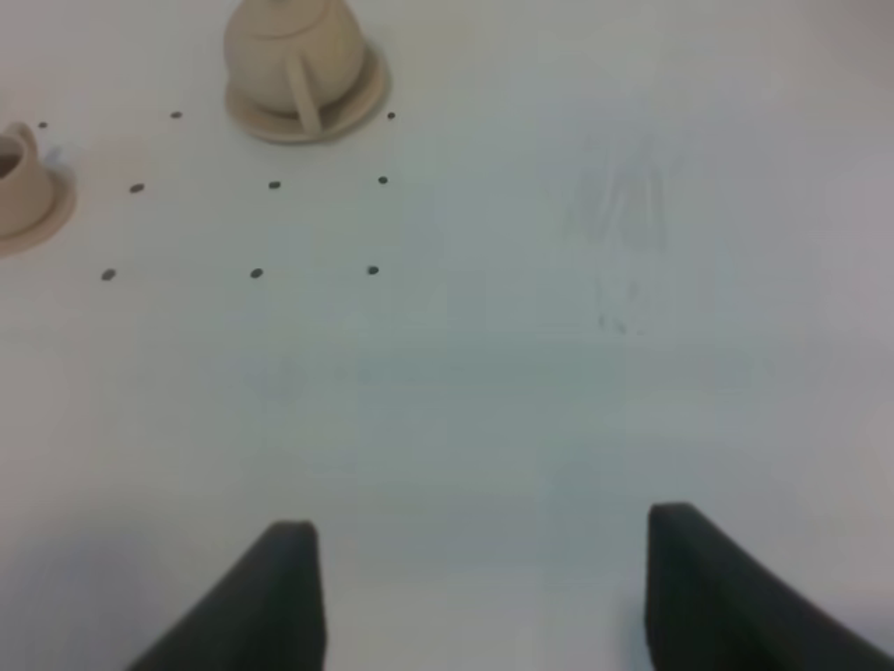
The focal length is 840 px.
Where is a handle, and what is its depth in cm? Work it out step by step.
Location: (309, 115)
Edge pixels: (291, 57), (315, 134)
Span in pixels = √((315 − 291)² + (134 − 57)²) = 81 px
Physical span ≈ 5.3 cm
Depth = focal length × physical span ÷ span in pixels = 840 × 5.3 ÷ 81 = 55.0 cm
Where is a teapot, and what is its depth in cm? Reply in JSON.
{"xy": [294, 52], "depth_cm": 51.1}
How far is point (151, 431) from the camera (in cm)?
43.0
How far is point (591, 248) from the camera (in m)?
0.47
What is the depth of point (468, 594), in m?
0.35
